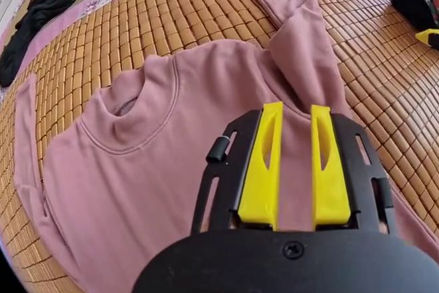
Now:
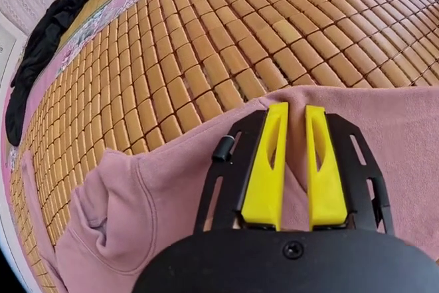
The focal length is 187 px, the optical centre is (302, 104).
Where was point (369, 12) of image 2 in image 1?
[325, 5]
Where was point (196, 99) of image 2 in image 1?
[223, 31]
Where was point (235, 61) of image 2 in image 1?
[247, 17]
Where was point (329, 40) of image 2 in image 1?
hidden
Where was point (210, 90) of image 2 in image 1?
[232, 28]
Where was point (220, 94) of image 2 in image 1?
[238, 30]
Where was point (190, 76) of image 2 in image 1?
[219, 21]
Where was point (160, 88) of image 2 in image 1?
[197, 24]
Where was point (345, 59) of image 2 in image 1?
hidden
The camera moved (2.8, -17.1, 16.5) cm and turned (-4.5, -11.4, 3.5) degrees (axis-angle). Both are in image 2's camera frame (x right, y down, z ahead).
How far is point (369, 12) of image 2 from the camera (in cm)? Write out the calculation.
Same point in image 1: (325, 5)
Lens distortion: too large to triangulate
Estimated depth ≈ 28.7 cm
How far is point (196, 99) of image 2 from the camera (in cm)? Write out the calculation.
Same point in image 1: (223, 31)
Lens distortion: too large to triangulate
Estimated depth ≈ 21.3 cm
